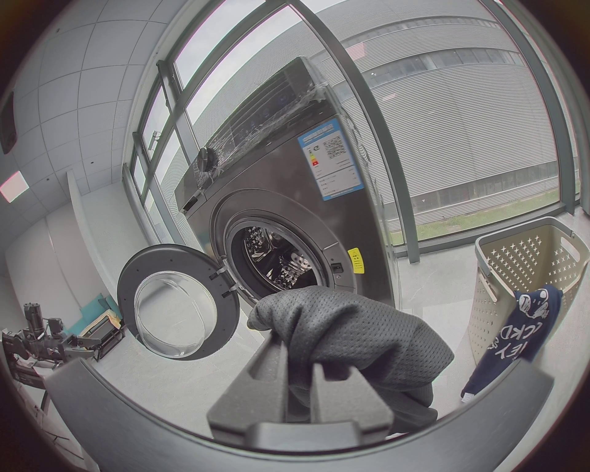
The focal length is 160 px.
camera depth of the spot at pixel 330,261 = 0.31 meters
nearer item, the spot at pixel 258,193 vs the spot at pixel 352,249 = The spot at pixel 352,249
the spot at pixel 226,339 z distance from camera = 0.50 meters
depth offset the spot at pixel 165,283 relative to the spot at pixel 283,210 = 0.10 meters
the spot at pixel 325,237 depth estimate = 0.29 meters
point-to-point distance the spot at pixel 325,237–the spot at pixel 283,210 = 0.10 meters
